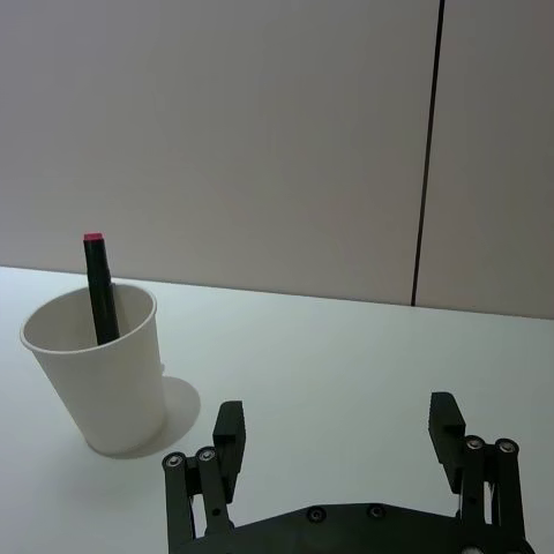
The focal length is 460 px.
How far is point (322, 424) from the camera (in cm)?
38.5
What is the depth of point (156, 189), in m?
0.53
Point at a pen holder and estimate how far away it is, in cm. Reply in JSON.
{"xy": [109, 386], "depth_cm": 31.0}
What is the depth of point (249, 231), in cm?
52.8
